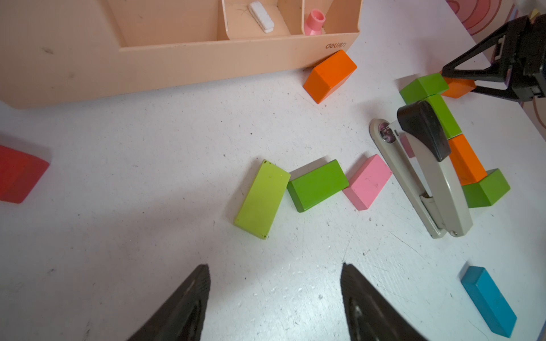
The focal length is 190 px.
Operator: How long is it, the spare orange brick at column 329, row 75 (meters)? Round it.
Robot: 0.06 m
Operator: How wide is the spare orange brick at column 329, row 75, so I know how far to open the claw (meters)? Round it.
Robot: 0.03 m
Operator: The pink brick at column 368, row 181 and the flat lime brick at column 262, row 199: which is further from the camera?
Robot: the pink brick
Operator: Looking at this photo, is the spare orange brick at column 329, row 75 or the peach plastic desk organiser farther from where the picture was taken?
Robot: the spare orange brick
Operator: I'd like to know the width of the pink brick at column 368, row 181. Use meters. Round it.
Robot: 0.03 m
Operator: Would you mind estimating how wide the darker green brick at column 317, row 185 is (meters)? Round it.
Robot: 0.03 m
